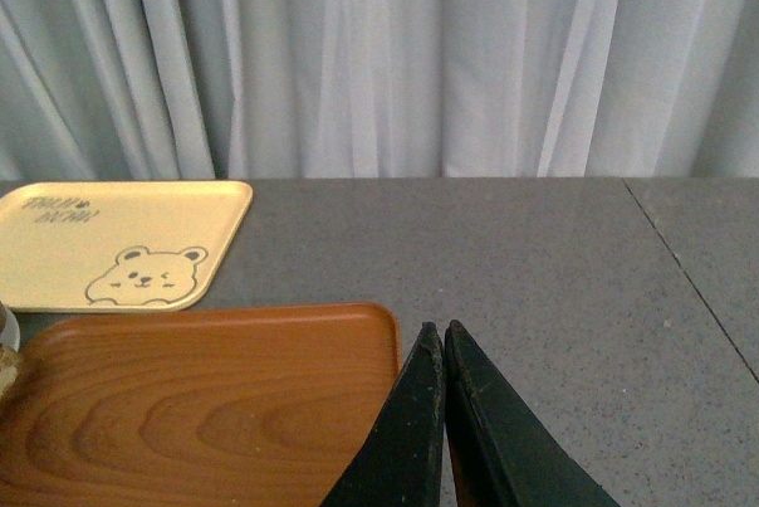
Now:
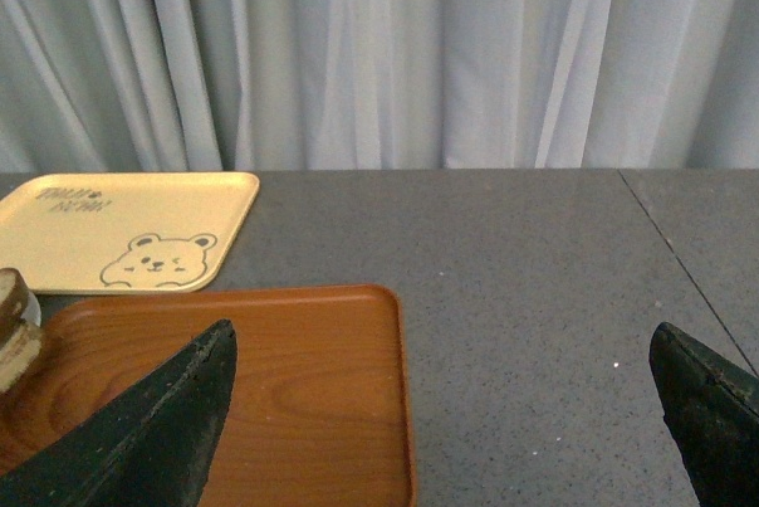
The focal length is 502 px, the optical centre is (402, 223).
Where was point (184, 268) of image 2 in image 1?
[173, 284]
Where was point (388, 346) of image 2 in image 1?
[385, 370]
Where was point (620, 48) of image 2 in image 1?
[625, 54]
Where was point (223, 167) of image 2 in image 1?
[215, 176]
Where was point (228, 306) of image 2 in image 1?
[218, 325]
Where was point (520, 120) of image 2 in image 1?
[522, 128]
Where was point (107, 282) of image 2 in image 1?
[92, 299]
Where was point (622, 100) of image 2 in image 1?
[627, 107]
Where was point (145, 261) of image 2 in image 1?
[132, 276]
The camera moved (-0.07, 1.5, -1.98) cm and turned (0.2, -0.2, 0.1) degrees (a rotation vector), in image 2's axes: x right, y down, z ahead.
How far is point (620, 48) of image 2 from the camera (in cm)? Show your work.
Same point in image 1: (625, 54)
Lens distortion: small
Corrected for the turn = (625, 54) rotated by (-0.2, 0.2, -0.1) degrees = (627, 55)
Disparity in x = 627 - 620 = 7 px, too small to triangulate
Depth by eye ≈ 57.3 cm
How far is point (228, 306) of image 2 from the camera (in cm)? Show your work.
Same point in image 1: (218, 325)
Lens distortion: small
Corrected for the turn = (218, 325) rotated by (-0.2, 0.2, -0.1) degrees = (220, 327)
Disparity in y = 327 - 306 = 21 px
Pixels from centre = 327 - 223 = 104 px
Depth = (focal length × move down - pixels from centre × move ahead) / disparity = (502 × 1.5 - 104 × (-1.98)) / 21 = (753 - (-205.92)) / 21 = 958.92 / 21 = 45.7 cm
